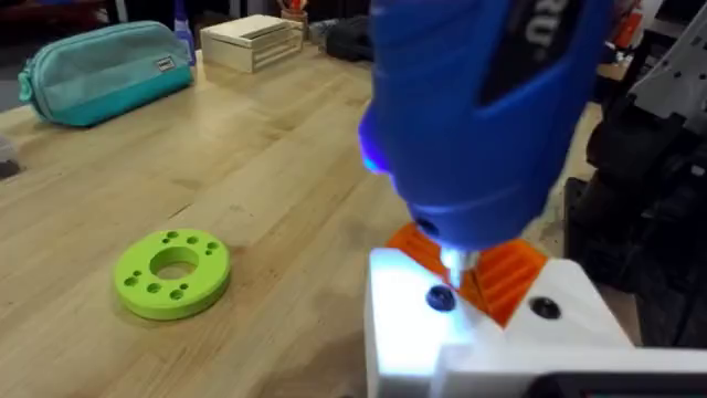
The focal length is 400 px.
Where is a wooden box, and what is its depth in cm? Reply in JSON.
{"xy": [249, 42], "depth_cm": 70.7}
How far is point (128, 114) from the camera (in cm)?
56.4
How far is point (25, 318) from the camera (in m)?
0.302
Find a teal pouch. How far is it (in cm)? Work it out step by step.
Location: (104, 71)
Endpoints: (23, 100), (183, 46)
Span in pixels = sqrt((183 - 23)^2 + (100 - 46)^2) = 169 px
Physical span ≈ 24.9 cm
Depth = focal length * physical span / span in pixels = 400 * 24.9 / 169 = 58.9 cm
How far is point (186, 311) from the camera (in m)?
0.314
